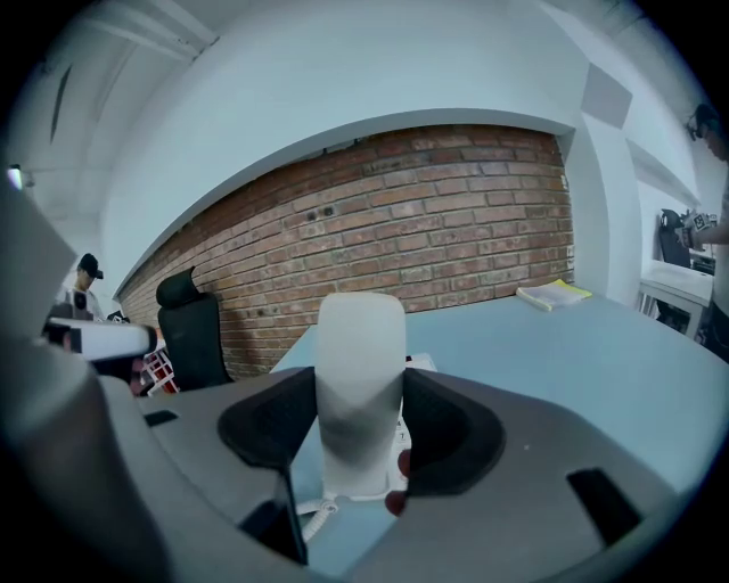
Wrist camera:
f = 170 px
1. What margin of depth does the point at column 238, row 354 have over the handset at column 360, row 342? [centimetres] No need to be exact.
around 81 cm
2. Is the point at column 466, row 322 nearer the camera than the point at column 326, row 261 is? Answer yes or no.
yes
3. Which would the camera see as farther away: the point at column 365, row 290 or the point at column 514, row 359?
the point at column 365, row 290
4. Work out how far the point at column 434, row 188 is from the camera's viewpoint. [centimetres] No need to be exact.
around 54 cm
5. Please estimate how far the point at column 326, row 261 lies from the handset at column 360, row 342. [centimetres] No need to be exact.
around 61 cm
